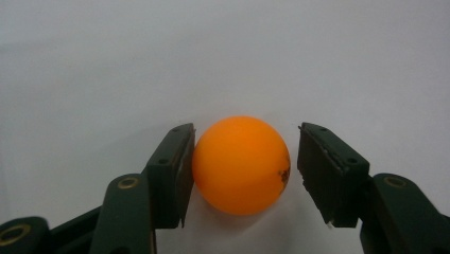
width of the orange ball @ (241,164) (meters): 0.032
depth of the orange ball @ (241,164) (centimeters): 7.8
